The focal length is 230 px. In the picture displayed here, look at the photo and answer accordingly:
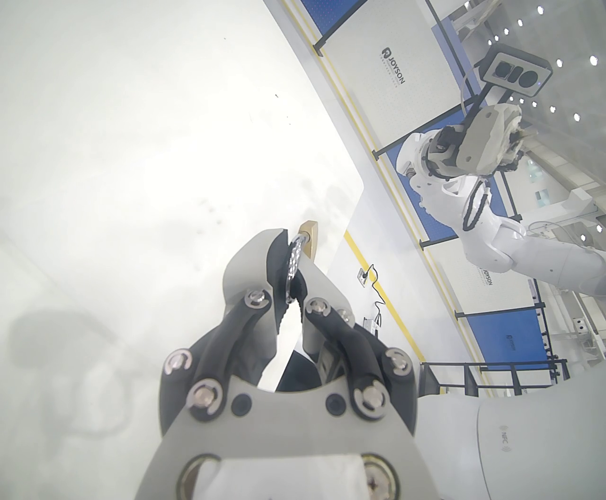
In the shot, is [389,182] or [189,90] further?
[389,182]

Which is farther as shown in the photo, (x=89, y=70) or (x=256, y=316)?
(x=89, y=70)

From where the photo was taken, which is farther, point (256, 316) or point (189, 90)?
point (189, 90)

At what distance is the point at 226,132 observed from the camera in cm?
33.2

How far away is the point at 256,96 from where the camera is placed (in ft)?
1.345

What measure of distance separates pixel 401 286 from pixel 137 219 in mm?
2540

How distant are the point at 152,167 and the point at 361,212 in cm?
213.0

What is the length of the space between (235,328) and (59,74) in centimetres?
30.1

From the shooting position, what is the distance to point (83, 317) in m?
0.168

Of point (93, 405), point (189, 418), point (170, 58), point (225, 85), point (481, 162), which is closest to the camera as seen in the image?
point (189, 418)

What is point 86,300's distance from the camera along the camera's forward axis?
0.565 feet

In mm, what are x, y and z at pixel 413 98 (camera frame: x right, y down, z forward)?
(1292, -1653, 2385)

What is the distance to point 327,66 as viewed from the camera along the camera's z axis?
2.572m

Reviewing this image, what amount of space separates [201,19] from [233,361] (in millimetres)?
523

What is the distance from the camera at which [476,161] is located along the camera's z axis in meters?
0.197

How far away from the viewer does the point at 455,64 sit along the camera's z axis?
2.054 meters

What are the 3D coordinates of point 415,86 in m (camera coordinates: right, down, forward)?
(1.289, -1.736, 2.308)

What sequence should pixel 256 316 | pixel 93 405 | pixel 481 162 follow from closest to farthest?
pixel 256 316
pixel 93 405
pixel 481 162

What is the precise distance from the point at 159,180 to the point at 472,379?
8.753ft

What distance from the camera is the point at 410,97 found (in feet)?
7.844

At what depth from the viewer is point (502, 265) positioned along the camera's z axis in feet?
1.518

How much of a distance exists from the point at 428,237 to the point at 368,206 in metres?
1.411

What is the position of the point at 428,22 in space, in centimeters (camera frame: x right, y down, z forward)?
(127.2, -215.7, 195.0)
